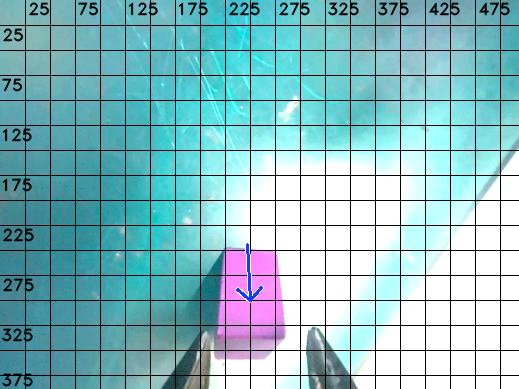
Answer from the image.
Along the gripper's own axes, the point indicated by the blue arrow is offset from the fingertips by 0.2 cm to the left, 1.3 cm up and 0.8 cm forward.
